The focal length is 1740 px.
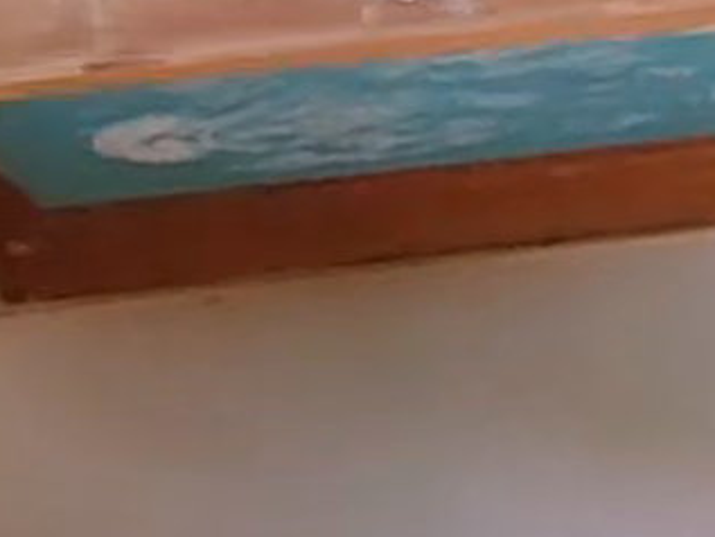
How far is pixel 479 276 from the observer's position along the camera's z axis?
0.80 meters

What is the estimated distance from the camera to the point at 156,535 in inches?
29.80

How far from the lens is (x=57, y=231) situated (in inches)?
29.39

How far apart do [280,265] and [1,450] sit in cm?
14.3

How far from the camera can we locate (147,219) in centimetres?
76.0

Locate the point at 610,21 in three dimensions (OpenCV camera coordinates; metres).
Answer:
(0.065, -0.063, 0.441)

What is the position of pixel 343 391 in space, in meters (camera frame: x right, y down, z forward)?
(-0.005, 0.055, 0.784)

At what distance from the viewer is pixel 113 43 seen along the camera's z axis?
446 millimetres

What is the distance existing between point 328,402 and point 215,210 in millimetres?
99

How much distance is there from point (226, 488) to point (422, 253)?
136mm

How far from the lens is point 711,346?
766mm

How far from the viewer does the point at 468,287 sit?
795mm

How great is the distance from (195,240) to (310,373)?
0.08 metres

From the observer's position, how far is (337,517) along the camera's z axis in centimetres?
76.7

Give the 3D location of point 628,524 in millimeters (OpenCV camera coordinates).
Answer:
(118, 112, 752)

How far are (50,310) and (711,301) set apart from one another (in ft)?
0.95

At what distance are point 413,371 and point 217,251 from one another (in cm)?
10.2

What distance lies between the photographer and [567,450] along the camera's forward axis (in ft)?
2.52
